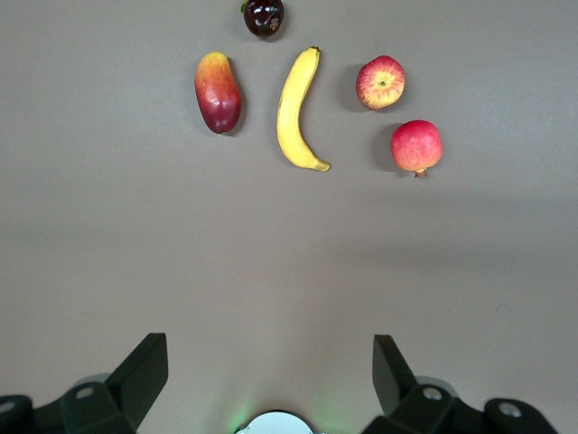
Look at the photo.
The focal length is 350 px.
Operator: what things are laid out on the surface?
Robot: a mango, banana, apple, pomegranate and a dark round fruit
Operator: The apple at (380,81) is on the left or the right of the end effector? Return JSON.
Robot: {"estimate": "right"}
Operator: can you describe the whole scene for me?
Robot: five pieces of fruit are spread out near the top of a plain grey surface, including a yellow banana in the middle and reddish fruits on both sides. two black gripper fingers poke in from the bottom corners, with a pale rounded shape between them. the rest of the surface is empty.
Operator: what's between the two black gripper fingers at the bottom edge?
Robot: a pale rounded shape with a dark rim
